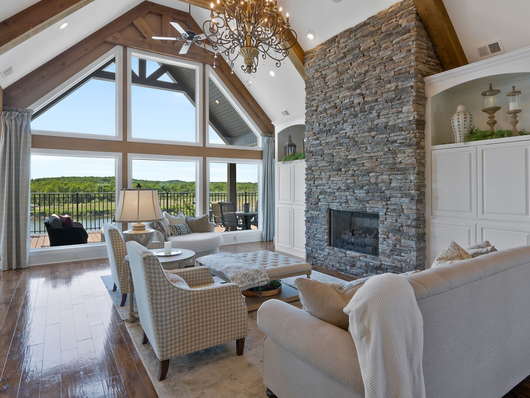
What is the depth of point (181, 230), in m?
5.95
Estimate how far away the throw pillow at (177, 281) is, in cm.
273.0
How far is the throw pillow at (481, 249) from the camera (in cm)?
248.2
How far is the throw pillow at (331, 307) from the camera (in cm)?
174.6
